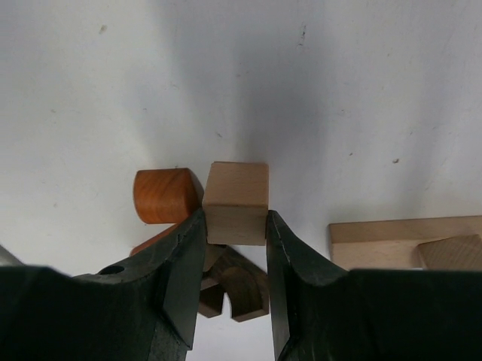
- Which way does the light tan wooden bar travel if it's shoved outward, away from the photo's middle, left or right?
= right
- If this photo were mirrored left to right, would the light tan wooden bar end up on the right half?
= no
